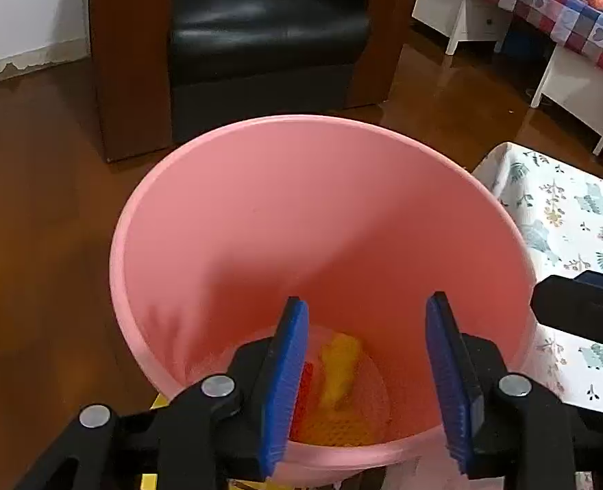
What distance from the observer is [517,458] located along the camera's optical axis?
0.197 ft

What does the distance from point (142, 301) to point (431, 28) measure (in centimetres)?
222.3

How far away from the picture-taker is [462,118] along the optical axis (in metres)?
1.38

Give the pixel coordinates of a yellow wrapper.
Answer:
(338, 370)

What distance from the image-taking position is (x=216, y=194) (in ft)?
0.91

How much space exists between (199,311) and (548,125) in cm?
165.8

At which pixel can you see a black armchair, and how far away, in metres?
[235,14], 0.890 metres

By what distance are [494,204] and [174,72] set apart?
0.84m

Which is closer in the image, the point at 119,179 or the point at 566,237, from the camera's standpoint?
the point at 566,237

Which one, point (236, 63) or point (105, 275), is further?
point (236, 63)

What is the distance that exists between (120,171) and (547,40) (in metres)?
2.07

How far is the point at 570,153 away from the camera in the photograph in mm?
1334

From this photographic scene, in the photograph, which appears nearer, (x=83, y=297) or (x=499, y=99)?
(x=83, y=297)

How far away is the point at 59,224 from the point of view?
840 mm

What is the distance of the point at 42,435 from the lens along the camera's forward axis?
0.55 m

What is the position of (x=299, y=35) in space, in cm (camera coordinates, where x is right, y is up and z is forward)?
(-1.7, 51.1, 95.4)

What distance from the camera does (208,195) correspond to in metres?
0.27

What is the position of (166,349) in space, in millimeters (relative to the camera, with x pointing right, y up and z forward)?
(-77, -60, 227)

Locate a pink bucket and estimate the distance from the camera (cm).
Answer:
[241, 240], 31.7 cm

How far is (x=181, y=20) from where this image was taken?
2.711 ft
